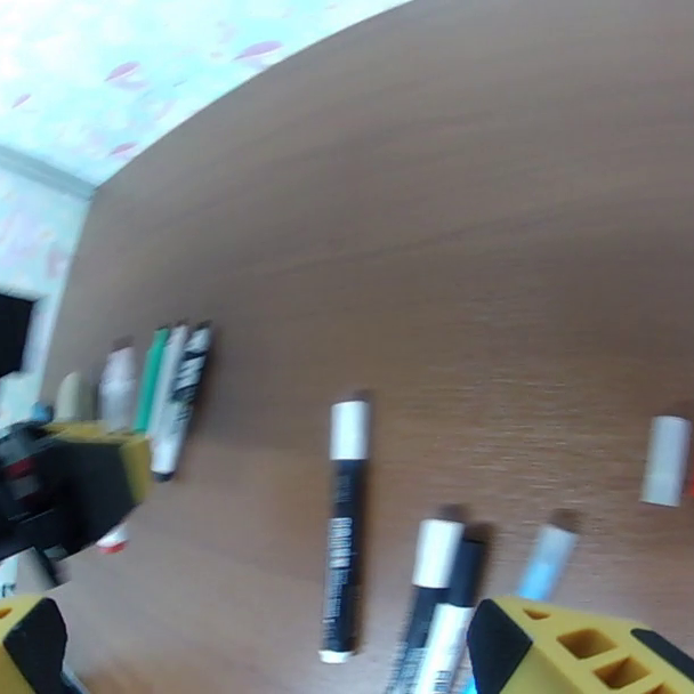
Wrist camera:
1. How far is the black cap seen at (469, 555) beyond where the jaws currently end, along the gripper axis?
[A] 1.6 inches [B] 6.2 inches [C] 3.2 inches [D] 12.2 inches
[C]
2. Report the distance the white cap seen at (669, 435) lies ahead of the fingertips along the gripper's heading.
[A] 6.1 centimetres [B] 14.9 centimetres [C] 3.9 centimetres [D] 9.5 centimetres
[A]
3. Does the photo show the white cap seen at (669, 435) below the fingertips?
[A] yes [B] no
[B]
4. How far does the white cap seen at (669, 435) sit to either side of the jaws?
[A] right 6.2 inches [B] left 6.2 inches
[A]
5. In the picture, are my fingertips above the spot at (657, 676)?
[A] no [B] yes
[B]
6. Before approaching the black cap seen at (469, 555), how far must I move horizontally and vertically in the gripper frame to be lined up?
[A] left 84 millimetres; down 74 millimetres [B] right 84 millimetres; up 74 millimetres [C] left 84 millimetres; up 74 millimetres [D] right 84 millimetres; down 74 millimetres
[D]
